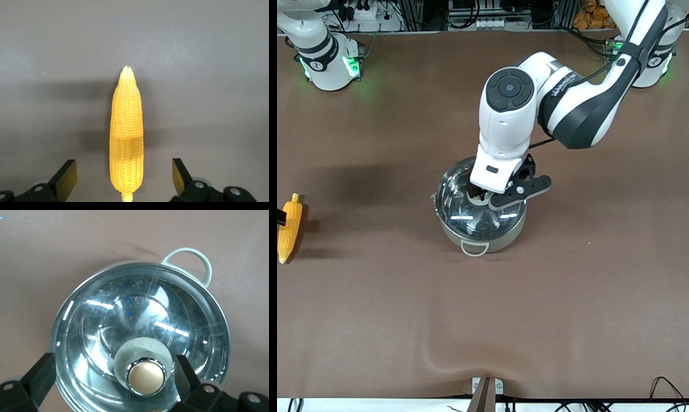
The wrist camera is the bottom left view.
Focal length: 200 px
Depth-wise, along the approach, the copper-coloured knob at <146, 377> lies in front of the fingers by 42mm.
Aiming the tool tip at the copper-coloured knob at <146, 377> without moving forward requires 29mm to the right and 33mm down.
